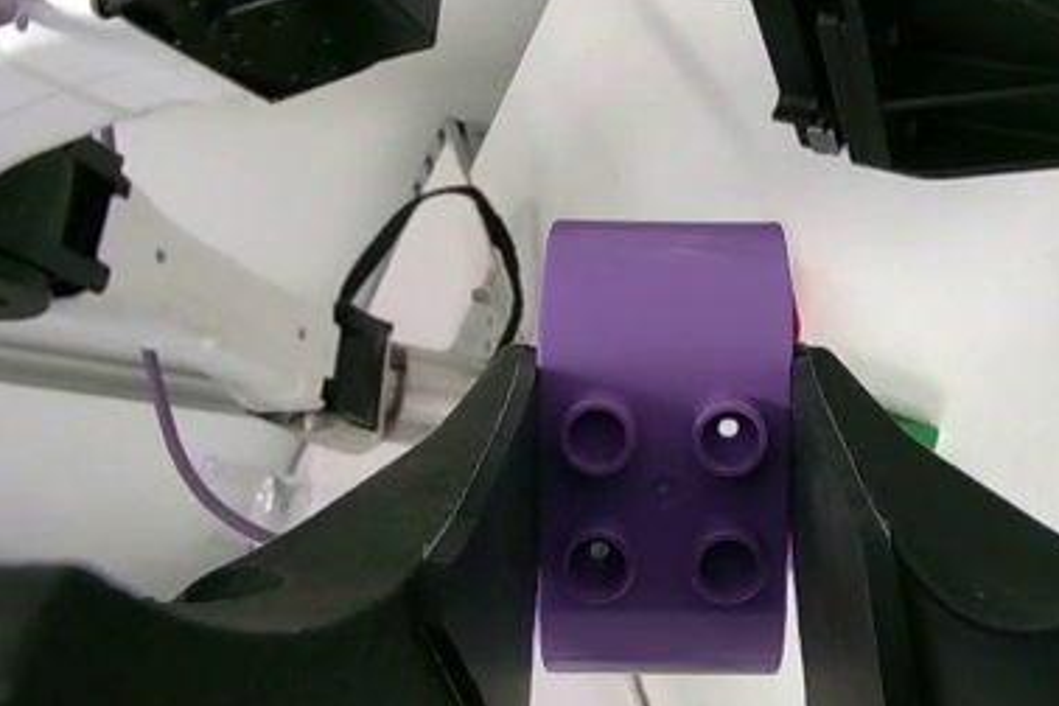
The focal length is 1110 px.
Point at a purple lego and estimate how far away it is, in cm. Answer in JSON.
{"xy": [665, 320], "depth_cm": 13.7}
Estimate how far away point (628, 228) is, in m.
0.147
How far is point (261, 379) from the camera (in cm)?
61.2
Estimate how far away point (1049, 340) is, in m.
0.398
